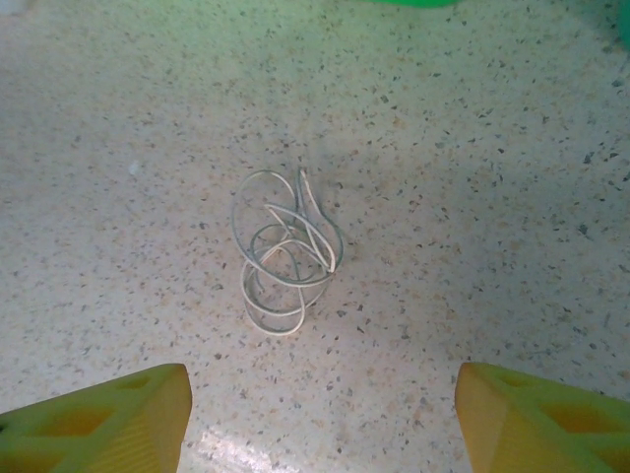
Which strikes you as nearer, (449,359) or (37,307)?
(449,359)

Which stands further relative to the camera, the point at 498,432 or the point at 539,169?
the point at 539,169

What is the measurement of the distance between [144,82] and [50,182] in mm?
100

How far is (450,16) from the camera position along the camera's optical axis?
0.656 feet

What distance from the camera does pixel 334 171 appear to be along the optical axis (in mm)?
203

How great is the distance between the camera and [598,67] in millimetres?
171

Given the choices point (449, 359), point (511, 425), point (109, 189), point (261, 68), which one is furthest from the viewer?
point (109, 189)

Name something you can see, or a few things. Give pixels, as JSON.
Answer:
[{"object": "cables", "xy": [285, 256]}]

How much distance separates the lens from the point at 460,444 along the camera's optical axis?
157mm

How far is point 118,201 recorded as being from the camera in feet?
0.820

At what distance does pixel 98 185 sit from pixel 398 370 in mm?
225

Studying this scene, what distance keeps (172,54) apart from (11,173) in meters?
0.159

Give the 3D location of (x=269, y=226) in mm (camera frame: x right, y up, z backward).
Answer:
(-25, 8, -208)

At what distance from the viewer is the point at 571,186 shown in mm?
164

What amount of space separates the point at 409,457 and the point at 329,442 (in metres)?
0.036

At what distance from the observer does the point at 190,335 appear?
21.0 cm

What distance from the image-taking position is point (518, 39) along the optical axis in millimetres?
185

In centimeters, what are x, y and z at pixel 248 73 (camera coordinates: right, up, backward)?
(-4.2, 10.3, -23.7)
